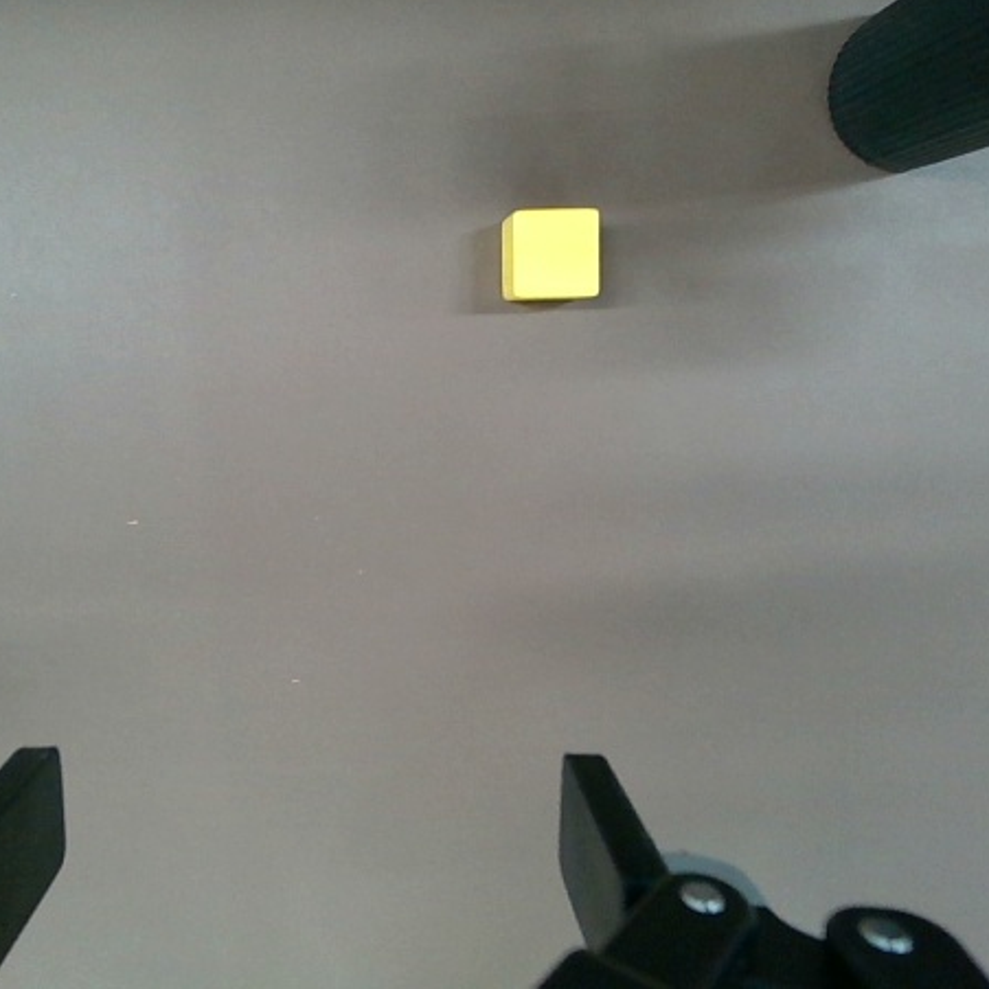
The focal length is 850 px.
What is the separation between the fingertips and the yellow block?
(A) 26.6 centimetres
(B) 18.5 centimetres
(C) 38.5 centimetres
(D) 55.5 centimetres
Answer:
(C) 38.5 centimetres
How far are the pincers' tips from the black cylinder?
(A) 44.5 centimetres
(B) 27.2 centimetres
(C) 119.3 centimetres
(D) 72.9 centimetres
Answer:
(A) 44.5 centimetres
